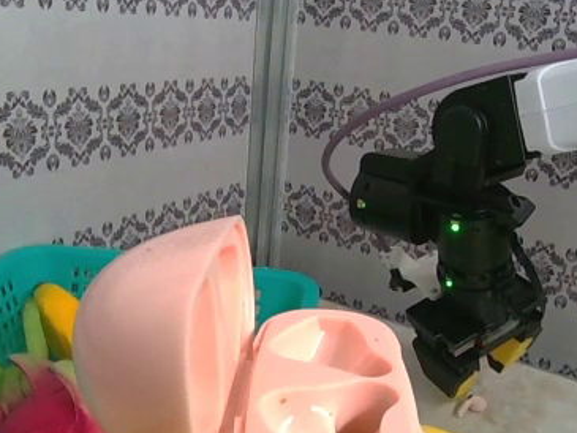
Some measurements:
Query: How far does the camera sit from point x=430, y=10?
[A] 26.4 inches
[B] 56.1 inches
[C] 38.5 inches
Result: [A] 26.4 inches
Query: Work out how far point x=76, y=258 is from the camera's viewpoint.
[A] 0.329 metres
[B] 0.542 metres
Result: [B] 0.542 metres
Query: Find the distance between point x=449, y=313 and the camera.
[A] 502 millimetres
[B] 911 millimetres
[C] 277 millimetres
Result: [A] 502 millimetres
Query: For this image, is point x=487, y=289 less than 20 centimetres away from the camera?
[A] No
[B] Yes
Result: [A] No
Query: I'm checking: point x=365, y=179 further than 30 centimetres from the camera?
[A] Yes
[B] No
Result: [A] Yes
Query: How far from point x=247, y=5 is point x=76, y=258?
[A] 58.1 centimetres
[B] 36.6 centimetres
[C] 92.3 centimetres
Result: [B] 36.6 centimetres
